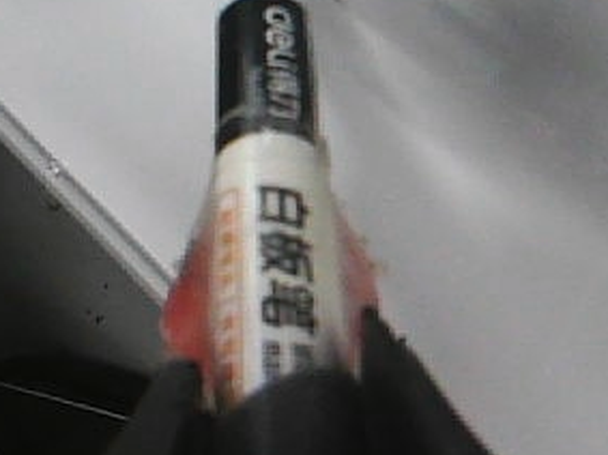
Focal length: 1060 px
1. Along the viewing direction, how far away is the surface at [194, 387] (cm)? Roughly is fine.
Roughly 11 centimetres
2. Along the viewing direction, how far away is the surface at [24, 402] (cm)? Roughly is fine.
Roughly 92 centimetres
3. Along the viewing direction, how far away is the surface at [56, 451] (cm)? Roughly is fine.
Roughly 90 centimetres
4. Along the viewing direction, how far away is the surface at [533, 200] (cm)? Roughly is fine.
Roughly 17 centimetres
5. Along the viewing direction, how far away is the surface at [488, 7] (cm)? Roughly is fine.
Roughly 15 centimetres
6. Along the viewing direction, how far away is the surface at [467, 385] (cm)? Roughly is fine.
Roughly 22 centimetres
